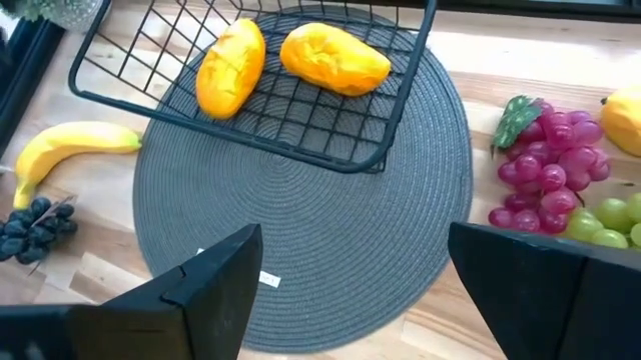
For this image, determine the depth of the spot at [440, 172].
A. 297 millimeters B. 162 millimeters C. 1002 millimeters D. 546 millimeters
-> A
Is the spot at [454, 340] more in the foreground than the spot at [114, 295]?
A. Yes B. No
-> A
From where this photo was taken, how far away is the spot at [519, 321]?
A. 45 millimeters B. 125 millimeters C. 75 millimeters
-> C
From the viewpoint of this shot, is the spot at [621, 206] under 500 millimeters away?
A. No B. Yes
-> B
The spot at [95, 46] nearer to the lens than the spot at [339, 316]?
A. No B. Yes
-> A
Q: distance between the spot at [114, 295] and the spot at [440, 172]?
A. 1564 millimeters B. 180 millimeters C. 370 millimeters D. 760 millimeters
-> C
